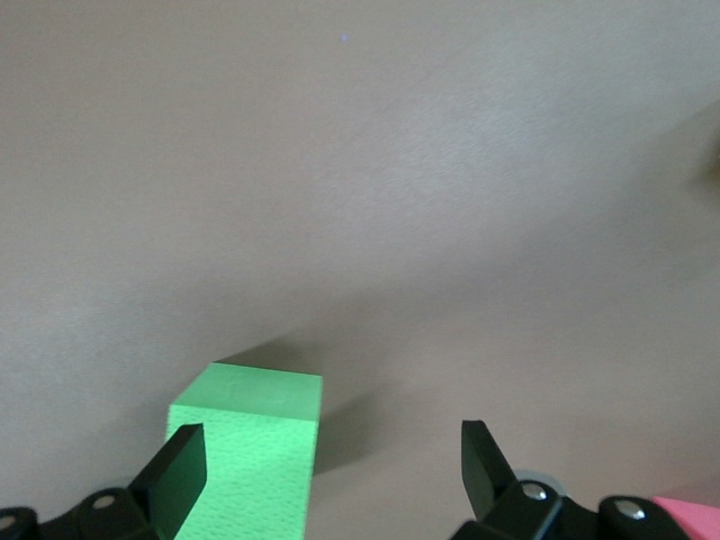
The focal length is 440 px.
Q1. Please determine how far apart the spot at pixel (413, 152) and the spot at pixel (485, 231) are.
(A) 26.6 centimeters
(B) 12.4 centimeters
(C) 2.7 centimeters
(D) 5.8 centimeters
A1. D

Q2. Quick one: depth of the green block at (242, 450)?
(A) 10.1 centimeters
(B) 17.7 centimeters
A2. B

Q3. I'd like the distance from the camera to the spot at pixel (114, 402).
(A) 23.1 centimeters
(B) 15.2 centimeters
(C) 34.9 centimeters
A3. A

